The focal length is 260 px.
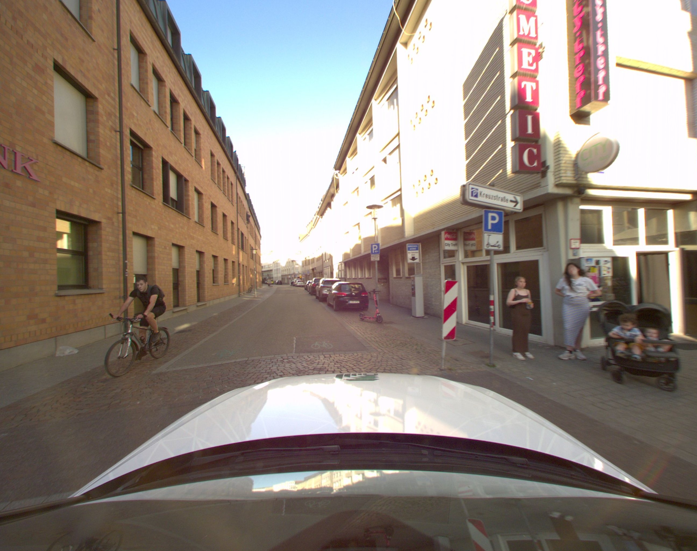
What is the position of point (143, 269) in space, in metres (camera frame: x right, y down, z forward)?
(-8.51, -0.18, 10.58)

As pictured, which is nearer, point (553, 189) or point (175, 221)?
point (553, 189)

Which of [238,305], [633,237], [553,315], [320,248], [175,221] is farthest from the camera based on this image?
[320,248]

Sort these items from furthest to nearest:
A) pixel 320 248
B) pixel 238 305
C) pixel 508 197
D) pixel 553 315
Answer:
pixel 320 248 → pixel 238 305 → pixel 553 315 → pixel 508 197

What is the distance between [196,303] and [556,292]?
54.8 ft

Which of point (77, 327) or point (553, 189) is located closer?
point (553, 189)

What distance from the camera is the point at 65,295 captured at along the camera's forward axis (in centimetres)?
655

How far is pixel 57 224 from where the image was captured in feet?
21.0

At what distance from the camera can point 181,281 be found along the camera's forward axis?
1382 cm

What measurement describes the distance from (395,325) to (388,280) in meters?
9.12

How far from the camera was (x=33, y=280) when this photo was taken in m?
5.82

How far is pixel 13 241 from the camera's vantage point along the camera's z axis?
5451mm

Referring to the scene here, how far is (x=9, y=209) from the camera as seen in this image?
5392 mm

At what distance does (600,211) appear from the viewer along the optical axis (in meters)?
5.82

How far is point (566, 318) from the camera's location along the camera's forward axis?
4.83 metres

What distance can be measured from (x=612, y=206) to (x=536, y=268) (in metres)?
2.04

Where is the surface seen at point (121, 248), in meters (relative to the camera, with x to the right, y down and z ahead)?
(-7.84, -0.86, 8.80)

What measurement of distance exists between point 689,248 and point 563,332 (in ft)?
14.1

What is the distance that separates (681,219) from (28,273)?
14.8 meters

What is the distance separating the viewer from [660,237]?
6280 millimetres

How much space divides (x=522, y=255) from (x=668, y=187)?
117 inches

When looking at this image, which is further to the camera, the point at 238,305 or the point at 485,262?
the point at 238,305

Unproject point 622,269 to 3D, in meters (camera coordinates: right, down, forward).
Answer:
(6.06, -0.10, 5.86)
